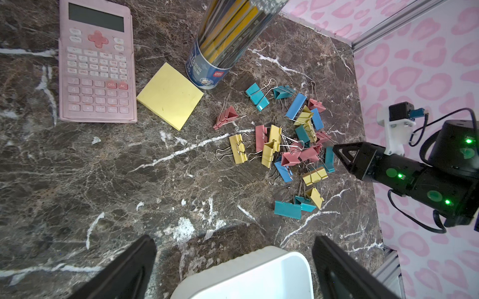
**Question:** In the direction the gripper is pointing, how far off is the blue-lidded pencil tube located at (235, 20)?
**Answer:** 15.4 cm

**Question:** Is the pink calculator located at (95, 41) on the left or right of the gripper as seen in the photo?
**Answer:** left

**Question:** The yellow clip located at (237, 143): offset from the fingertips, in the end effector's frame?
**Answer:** right 0.6 cm, down 4.4 cm, forward 21.8 cm

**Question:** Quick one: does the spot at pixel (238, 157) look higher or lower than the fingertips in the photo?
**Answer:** higher

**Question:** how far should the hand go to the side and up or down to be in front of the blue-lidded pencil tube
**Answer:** right 0.2 cm, up 12.2 cm

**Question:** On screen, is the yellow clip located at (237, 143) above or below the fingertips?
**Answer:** above

